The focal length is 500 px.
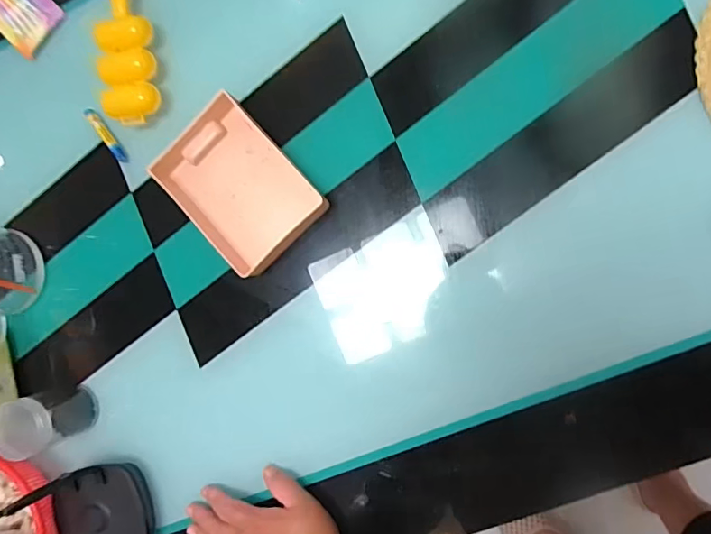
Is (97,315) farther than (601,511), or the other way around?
(601,511)

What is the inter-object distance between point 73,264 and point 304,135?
1.114 ft

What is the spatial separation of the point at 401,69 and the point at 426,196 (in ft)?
0.447

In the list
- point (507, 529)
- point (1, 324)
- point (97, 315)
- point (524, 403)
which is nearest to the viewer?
point (524, 403)

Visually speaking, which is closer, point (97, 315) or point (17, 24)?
point (17, 24)

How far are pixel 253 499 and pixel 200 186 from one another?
1.114 ft

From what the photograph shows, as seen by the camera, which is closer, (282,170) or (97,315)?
(282,170)

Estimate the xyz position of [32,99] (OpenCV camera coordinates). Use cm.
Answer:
(-50.2, -26.0, 80.4)

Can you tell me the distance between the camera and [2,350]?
1.909 ft

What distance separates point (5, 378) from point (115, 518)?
204 mm

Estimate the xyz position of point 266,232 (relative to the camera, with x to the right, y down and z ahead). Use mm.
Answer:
(-94, -37, 537)

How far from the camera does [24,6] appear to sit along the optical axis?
0.593m

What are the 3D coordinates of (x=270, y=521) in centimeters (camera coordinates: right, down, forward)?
(-8.5, 25.6, 50.2)

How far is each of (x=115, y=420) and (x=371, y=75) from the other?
1.580 ft

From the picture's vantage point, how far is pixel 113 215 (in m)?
0.686

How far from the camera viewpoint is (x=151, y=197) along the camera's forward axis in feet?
1.897

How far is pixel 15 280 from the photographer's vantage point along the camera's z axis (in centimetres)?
59.2

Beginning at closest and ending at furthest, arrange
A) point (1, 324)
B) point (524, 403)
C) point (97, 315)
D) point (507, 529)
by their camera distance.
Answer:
1. point (524, 403)
2. point (1, 324)
3. point (97, 315)
4. point (507, 529)

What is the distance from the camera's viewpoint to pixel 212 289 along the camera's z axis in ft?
1.820

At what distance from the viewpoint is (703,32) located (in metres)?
0.457

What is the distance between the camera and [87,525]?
56.7 cm

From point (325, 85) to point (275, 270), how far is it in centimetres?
25.3

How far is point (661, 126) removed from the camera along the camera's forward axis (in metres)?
0.473
